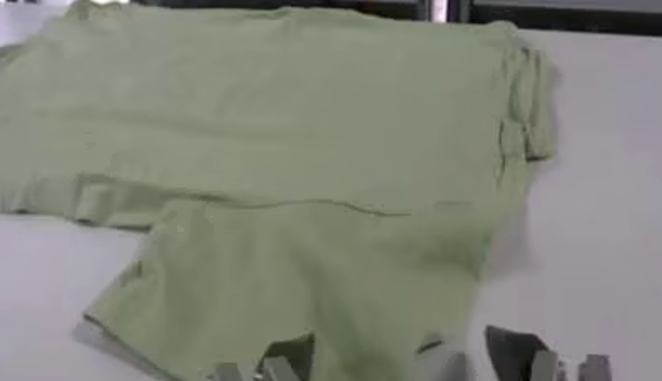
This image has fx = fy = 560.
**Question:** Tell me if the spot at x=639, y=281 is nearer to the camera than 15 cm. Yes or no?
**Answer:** no

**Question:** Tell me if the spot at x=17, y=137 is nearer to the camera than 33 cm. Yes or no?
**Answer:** no

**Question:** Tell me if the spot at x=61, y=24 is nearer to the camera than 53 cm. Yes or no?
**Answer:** no

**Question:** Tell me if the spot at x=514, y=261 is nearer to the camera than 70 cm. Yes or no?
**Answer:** yes

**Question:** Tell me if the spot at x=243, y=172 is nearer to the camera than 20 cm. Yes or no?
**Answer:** no

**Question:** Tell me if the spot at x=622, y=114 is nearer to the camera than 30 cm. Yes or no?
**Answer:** no

